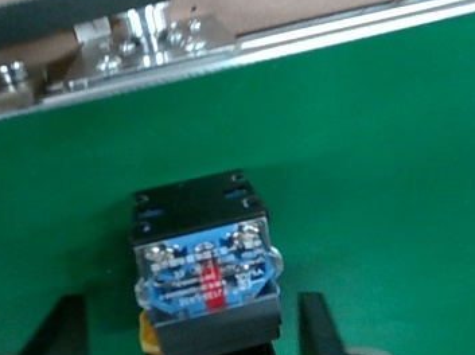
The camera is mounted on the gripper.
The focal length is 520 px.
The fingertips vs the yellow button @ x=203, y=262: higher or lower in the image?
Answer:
lower
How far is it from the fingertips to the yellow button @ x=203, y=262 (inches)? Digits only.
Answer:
1.7
